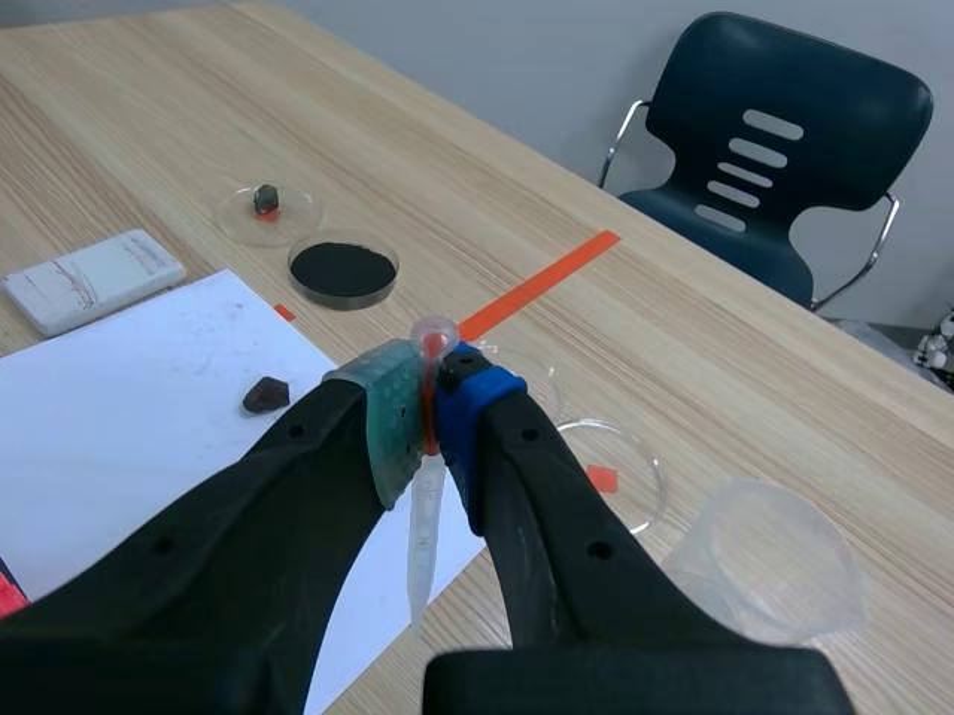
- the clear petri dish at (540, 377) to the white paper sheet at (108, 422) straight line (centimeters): 28.8
